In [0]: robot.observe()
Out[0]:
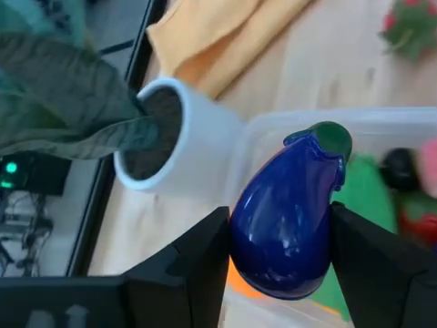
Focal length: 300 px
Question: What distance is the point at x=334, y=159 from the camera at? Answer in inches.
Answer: 4.2

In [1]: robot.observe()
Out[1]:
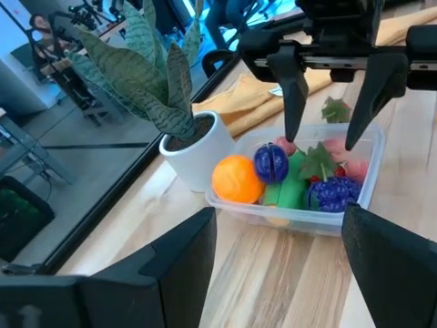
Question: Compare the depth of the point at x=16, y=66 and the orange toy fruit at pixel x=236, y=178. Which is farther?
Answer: point at x=16, y=66

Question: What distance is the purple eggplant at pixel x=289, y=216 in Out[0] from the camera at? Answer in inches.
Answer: 3.5

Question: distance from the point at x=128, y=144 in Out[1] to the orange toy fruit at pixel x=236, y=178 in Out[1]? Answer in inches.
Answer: 116.9

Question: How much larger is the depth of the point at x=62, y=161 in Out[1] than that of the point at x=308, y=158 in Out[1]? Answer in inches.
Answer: 133.4

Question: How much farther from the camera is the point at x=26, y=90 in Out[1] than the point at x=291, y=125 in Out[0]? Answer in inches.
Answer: 190.0

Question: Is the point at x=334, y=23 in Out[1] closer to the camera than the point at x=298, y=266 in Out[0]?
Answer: Nope.

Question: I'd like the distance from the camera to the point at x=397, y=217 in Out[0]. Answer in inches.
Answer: 5.9

